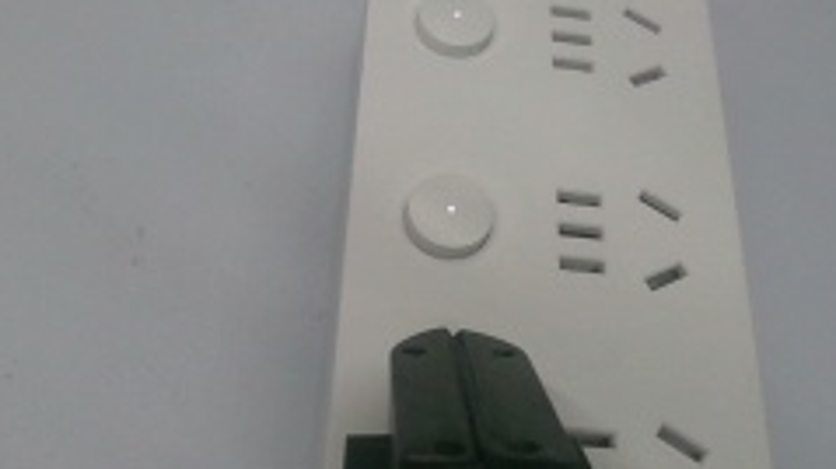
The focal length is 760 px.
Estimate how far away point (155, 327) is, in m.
0.146
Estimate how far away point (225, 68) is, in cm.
17.2
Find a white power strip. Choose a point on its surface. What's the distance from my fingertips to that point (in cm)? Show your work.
Where the fingertips would meet: pixel (426, 393), depth ~ 11.2 cm
White power strip: pixel (533, 176), depth ~ 12.8 cm
Ahead = object depth - fingertip depth = 12.8 - 11.2 = 1.6 cm
Right of the fingertips ~ 1.9 cm
Down from the fingertips ~ -3.6 cm
Straight-line distance = sqrt(ahead**2 + right**2 + down**2) = sqrt(1.6**2 + 1.9**2 + (-3.6)**2) = 4.4 cm
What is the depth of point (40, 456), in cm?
13.4
